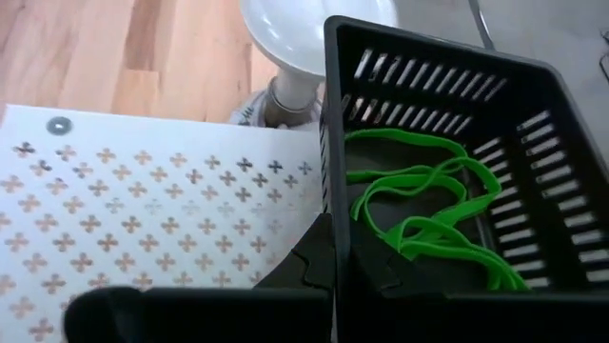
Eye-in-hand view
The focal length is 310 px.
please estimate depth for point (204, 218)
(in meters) 0.141 m, roughly.
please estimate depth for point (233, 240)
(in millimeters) It's 140 mm away.
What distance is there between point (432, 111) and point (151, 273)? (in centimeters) About 15.5 cm apart.
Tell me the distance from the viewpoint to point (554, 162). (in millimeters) 141 mm from the camera.
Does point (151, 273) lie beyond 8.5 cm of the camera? yes
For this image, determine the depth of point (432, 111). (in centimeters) It's 16.4 cm away.
